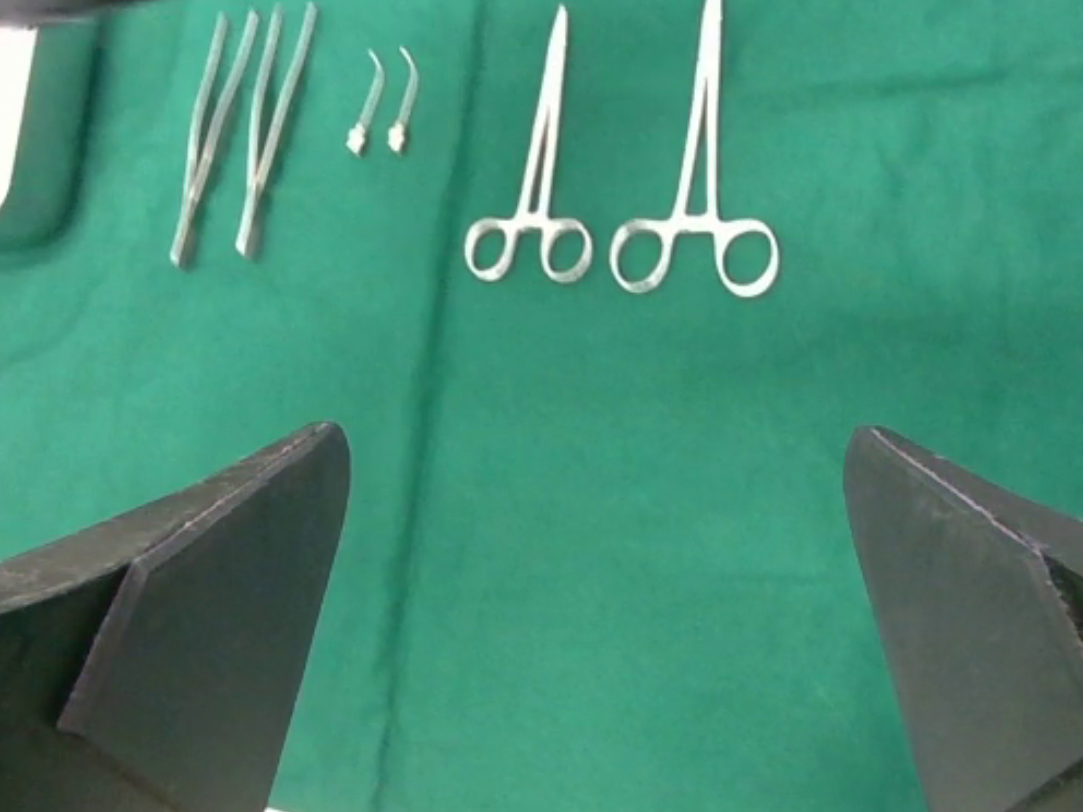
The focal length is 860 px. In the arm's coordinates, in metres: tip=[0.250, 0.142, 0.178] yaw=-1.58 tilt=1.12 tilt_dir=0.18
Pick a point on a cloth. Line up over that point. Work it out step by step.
Cloth: at (1009, 116)
Going straight down, the gripper lands at: (758, 476)
Gap right in the image ≈ 0.096 m
Gap up in the image ≈ 0.129 m
Image right, in the arm's axes = (cos(yaw), sin(yaw)) = (cos(-1.58), sin(-1.58)) = (-0.009, -1.000)
Image up, in the arm's axes = (-sin(yaw), cos(yaw)) = (1.000, -0.009)
Move = gap right × image right + gap up × image up = 0.096 × (-0.009, -1.000) + 0.129 × (1.000, -0.009) = (0.128, -0.097) m
Target = tip + move = (0.250, 0.142) + (0.128, -0.097) = (0.378, 0.045) m
Distance to move = √(0.128² + (-0.097)²) = 0.161 m
Lined up already (within 0.02 m)? 0.161 ≥ 0.02, so no
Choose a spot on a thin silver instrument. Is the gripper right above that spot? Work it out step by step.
Thin silver instrument: at (684, 221)
Going straight down, the gripper lands at: (758, 476)
Gap right in the image ≈ -0.027 m
Gap up in the image ≈ 0.101 m
Image right, in the arm's axes = (cos(yaw), sin(yaw)) = (cos(-1.58), sin(-1.58)) = (-0.009, -1.000)
Image up, in the arm's axes = (-sin(yaw), cos(yaw)) = (1.000, -0.009)
Move = gap right × image right + gap up × image up = -0.027 × (-0.009, -1.000) + 0.101 × (1.000, -0.009) = (0.101, 0.026) m
Target = tip + move = (0.250, 0.142) + (0.101, 0.026) = (0.351, 0.168) m
Distance to move = √(0.101² + 0.026²) = 0.104 m
Lined up (within 0.02 m)? 0.104 ≥ 0.02, so no
